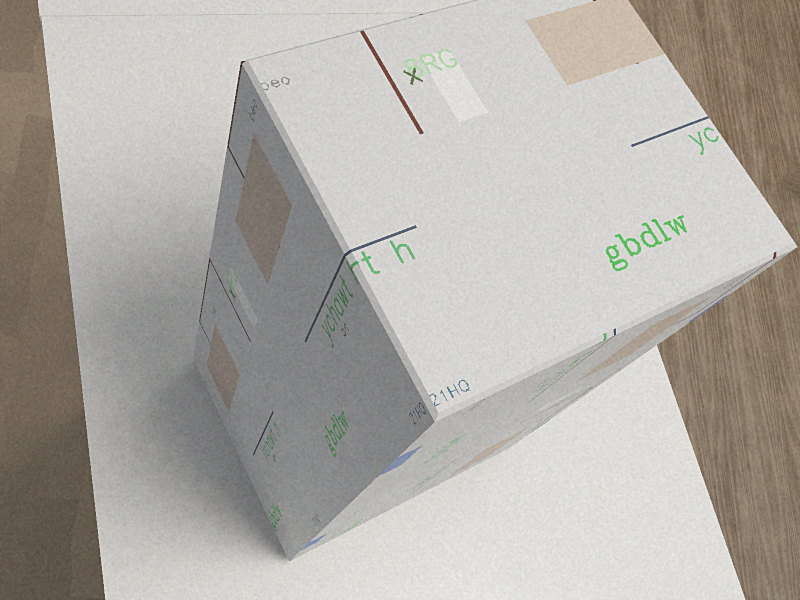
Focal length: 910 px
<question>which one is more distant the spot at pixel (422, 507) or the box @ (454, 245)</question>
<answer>I'd go with the spot at pixel (422, 507).</answer>
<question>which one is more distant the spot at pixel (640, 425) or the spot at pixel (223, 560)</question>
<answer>I'd go with the spot at pixel (640, 425).</answer>
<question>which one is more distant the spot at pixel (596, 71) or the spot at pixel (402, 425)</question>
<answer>I'd go with the spot at pixel (596, 71).</answer>
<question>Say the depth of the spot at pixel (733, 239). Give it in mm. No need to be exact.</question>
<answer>About 151 mm from the camera.</answer>
